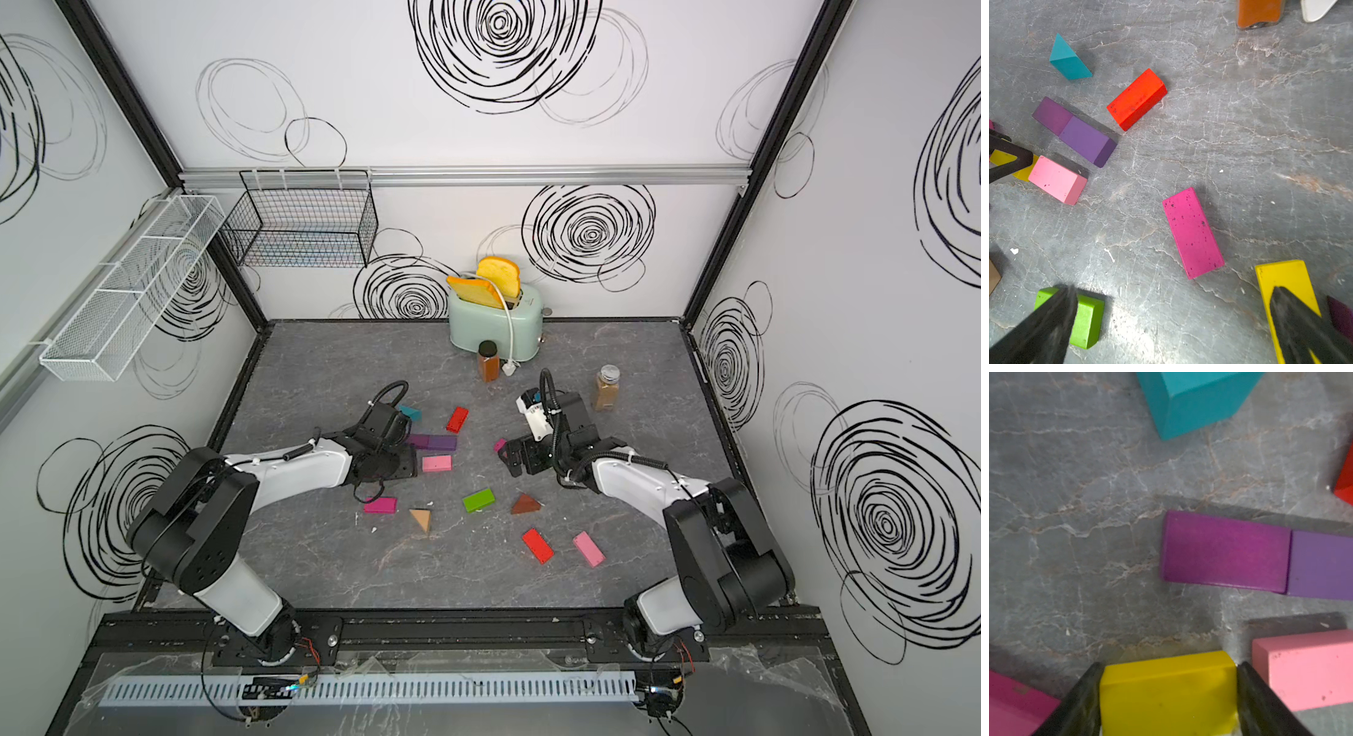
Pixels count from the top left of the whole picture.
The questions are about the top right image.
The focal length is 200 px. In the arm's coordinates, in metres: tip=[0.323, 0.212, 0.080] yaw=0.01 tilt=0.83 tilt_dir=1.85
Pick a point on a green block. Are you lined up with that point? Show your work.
Green block: at (1090, 318)
Going straight down, the gripper lands at: (1200, 280)
Error right in the picture ~ -0.086 m
Error up in the picture ~ -0.027 m
Picture right, in the arm's axes = (cos(yaw), sin(yaw)) = (cos(0.01), sin(0.01)) = (1.000, 0.010)
Picture up, in the arm's axes = (-sin(yaw), cos(yaw)) = (-0.010, 1.000)
Move = error right * picture right + error up * picture up = -0.086 * (1.000, 0.010) + (-0.027) * (-0.010, 1.000) = (-0.086, -0.028) m
Goal = tip + move = (0.323, 0.212) + (-0.086, -0.028) = (0.237, 0.184) m
Distance to move = sqrt((-0.086)**2 + (-0.028)**2) = 0.090 m
Lined up (within 0.02 m)? 0.090 >= 0.02, so no
